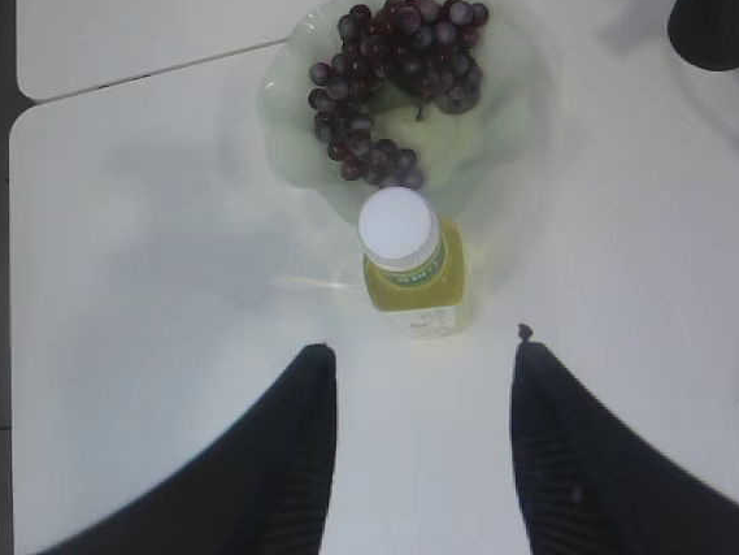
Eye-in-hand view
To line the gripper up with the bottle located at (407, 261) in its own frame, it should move 6 millimeters to the left and 60 millimeters down.
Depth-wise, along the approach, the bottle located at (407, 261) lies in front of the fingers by 190 millimeters.
